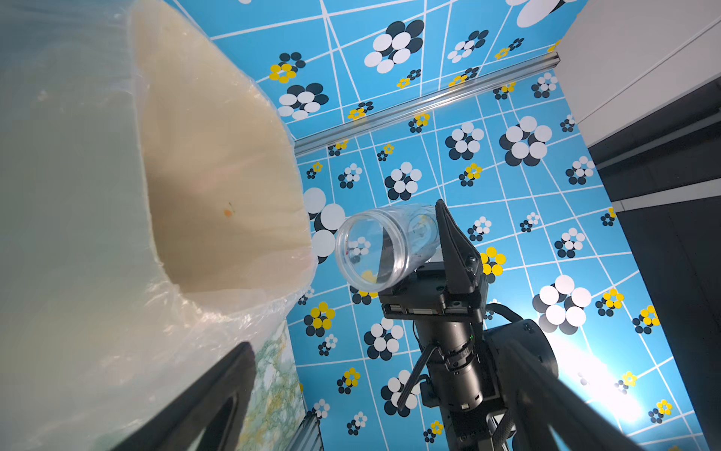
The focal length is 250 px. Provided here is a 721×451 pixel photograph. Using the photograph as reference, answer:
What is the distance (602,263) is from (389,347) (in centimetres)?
58.8

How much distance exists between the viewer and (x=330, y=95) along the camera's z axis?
2.098ft

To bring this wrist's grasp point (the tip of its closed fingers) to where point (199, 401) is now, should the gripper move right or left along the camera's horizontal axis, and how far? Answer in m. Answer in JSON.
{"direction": "left", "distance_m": 0.047}

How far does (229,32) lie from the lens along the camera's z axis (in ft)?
1.384

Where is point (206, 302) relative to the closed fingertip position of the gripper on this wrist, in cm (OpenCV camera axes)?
(-9.6, -0.2, 5.0)

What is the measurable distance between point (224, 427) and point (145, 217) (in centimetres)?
9.4

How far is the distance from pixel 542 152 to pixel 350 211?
0.567m

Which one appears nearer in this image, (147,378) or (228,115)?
(147,378)

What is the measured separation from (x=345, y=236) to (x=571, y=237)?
0.712m

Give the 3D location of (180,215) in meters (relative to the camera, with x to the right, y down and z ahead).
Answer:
(-0.253, 0.004, 0.331)

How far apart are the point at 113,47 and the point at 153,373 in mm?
156

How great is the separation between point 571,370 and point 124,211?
858 mm

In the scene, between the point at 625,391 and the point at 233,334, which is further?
the point at 625,391

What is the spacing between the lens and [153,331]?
0.393ft

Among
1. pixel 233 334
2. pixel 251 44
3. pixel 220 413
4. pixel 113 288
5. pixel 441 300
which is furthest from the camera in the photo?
pixel 251 44

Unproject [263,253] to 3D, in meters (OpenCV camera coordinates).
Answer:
(-0.133, 0.047, 0.305)

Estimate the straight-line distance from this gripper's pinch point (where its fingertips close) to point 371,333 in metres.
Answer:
0.703

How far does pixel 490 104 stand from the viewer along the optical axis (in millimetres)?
750

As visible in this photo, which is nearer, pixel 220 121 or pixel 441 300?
pixel 441 300

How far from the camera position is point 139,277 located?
11.4 cm

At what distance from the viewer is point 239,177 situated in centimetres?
32.9

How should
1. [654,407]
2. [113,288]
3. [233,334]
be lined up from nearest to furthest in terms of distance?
[113,288] → [233,334] → [654,407]

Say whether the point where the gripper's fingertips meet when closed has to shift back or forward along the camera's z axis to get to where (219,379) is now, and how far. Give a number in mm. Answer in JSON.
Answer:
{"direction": "back", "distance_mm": 19}

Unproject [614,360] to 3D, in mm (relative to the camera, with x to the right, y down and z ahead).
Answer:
(576, 332, 601)

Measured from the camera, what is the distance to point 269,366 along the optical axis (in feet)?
1.995

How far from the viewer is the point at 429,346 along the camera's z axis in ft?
0.823

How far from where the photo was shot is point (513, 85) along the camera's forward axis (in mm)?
746
